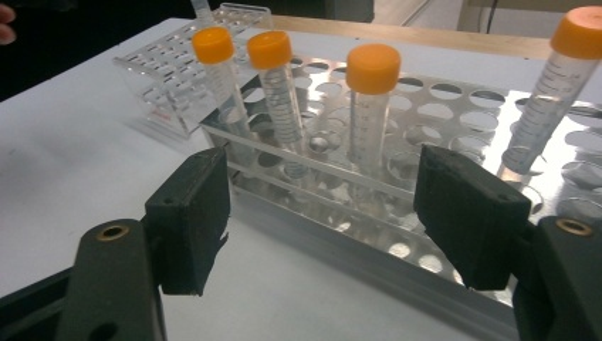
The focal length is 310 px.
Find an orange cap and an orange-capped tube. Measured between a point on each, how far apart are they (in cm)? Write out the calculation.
Orange cap: at (372, 60), depth: about 11.7 cm
Orange-capped tube: at (574, 60), depth: about 11.8 cm
Offset across the image: about 7.8 cm
Depth offset = 11.8 - 11.7 = 0.1 cm
Total distance = sqrt(offset across the image^2 + depth offset^2) = sqrt(7.8^2 + 0.1^2) = 7.8 cm
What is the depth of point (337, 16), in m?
1.595
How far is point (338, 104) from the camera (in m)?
0.193
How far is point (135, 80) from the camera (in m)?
0.316
